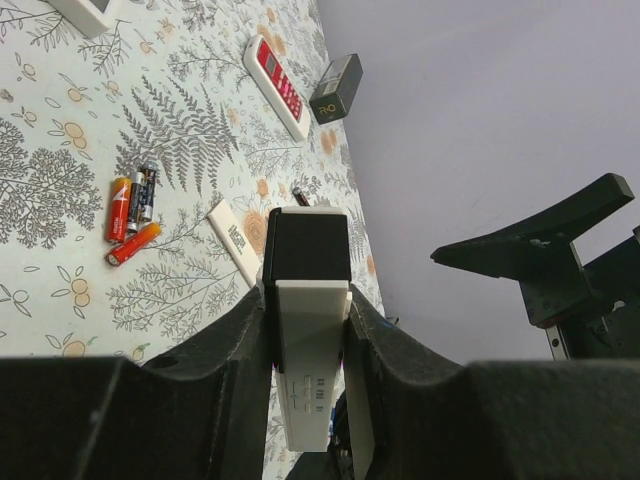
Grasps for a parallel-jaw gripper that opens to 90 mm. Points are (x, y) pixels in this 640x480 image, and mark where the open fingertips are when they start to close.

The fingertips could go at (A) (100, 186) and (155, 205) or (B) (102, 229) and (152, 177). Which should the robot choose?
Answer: A

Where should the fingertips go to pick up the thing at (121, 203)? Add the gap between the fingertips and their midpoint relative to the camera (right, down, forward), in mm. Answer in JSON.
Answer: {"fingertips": [[74, 201], [175, 222]], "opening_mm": 79, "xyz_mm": [-122, -20, 263]}

